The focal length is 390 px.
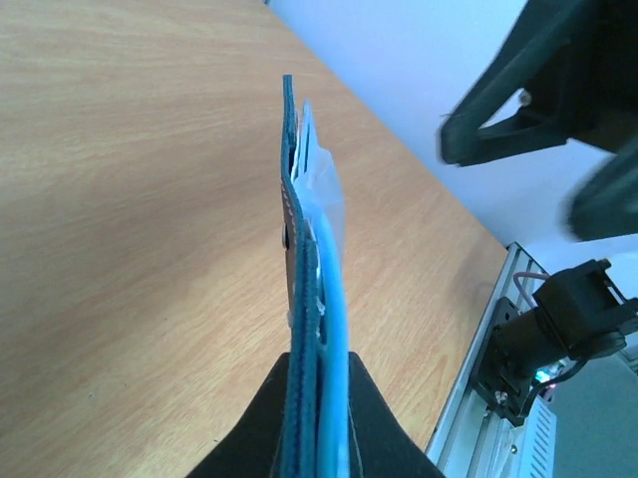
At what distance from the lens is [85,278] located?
265 mm

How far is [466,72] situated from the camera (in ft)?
2.183

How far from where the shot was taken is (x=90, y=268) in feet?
0.891

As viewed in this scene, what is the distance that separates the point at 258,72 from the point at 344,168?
0.204 m

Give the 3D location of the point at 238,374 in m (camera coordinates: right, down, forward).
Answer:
(-0.056, 0.101, 0.283)

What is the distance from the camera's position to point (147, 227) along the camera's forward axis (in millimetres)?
318

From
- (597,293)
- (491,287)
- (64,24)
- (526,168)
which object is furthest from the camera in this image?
(526,168)

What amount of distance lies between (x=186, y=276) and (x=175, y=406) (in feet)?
0.328

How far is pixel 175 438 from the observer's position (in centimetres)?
23.6

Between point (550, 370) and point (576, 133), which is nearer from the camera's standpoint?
point (576, 133)

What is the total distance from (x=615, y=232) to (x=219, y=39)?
2.015 feet

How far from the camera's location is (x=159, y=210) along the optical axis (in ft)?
1.097

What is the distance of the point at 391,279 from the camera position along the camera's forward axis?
0.453m

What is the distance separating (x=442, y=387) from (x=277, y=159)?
31.3 cm

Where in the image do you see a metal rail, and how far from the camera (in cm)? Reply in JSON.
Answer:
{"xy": [468, 399], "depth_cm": 39.9}

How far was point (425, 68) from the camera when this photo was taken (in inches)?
27.50

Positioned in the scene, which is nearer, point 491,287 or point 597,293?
point 597,293

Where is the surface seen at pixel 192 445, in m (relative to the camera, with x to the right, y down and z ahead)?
(-0.076, 0.129, 0.239)
